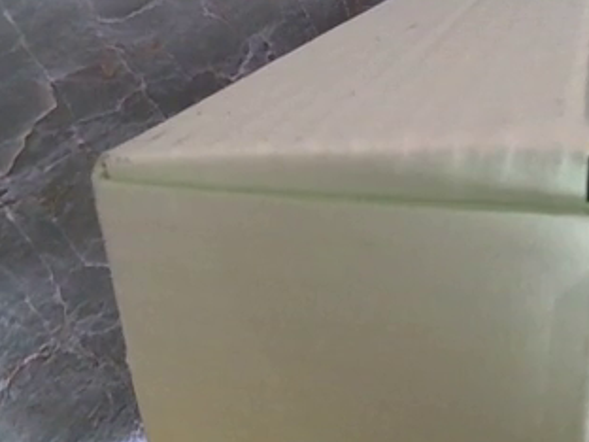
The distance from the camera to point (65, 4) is fourteen centimetres.
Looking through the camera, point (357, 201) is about six centimetres away.
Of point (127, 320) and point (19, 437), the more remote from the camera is point (19, 437).
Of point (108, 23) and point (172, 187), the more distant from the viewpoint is point (108, 23).
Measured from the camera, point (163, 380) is seven centimetres away.
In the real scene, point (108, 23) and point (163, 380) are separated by ten centimetres, point to point.
